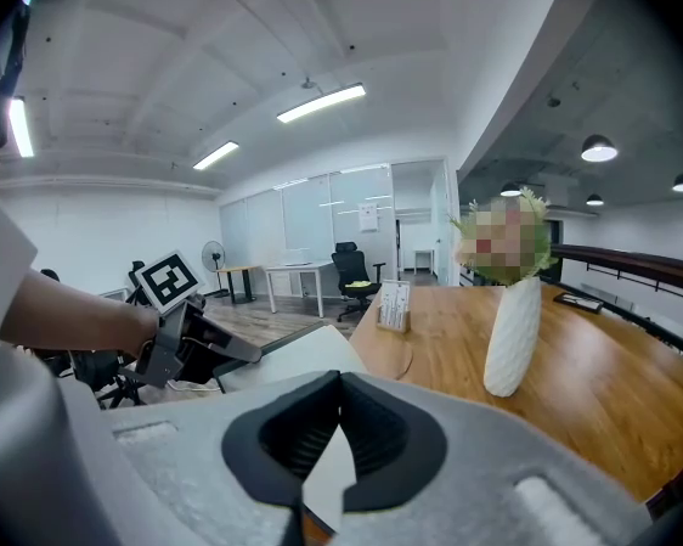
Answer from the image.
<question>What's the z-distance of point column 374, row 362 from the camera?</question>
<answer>37.7 centimetres</answer>
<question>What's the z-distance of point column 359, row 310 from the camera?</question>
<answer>271.1 centimetres</answer>
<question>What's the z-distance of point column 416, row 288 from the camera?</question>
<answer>92.0 centimetres</answer>
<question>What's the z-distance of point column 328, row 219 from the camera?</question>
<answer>337.1 centimetres</answer>
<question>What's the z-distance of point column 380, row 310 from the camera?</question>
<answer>55.9 centimetres</answer>
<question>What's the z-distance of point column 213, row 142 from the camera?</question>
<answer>292.4 centimetres</answer>
